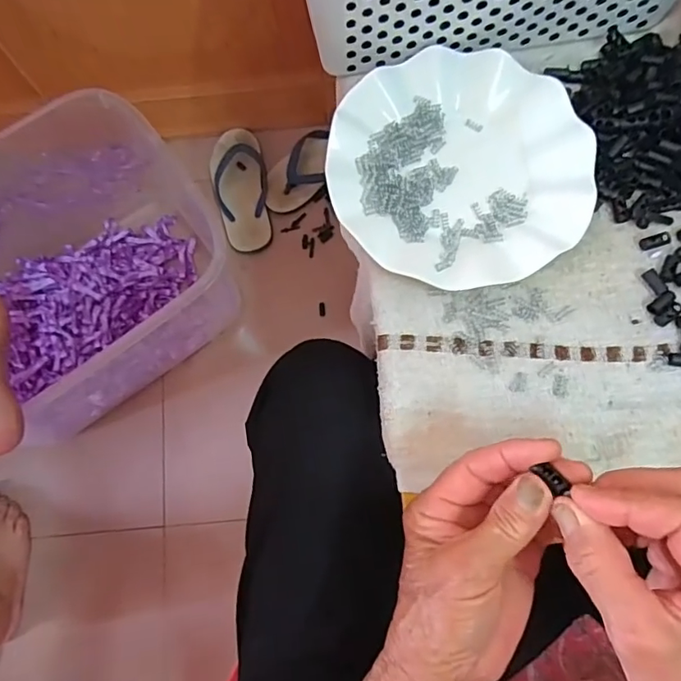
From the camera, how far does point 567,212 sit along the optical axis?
36.0 centimetres

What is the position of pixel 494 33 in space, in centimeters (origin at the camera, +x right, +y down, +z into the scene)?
(11.3, -22.7, 38.4)

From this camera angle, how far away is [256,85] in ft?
2.821

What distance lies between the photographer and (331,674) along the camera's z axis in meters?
0.351

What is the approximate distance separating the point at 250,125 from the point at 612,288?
781 millimetres

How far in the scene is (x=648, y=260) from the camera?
0.364m

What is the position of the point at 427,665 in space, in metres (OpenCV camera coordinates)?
(0.042, 0.157, 0.252)

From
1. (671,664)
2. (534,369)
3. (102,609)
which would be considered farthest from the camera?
(102,609)

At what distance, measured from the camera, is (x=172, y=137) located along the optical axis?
88.7 cm

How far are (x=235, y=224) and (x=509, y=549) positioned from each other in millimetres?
764

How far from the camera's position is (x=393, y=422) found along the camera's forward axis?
351 millimetres

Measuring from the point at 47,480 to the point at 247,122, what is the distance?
2.277 ft

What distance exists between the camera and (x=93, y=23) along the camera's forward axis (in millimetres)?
749

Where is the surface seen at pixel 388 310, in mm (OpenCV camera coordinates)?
(34, -21, 365)

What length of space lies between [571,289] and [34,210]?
0.934 meters

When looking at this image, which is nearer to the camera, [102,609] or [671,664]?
[671,664]

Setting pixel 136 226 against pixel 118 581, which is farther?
pixel 136 226

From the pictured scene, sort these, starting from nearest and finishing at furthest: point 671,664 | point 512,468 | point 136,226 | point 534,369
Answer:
point 671,664 → point 512,468 → point 534,369 → point 136,226

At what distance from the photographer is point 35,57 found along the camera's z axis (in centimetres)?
75.8

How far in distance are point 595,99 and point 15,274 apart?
0.853 m

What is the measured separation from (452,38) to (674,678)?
1.322 feet

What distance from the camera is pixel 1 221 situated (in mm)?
909

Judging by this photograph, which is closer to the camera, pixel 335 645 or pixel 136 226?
pixel 335 645
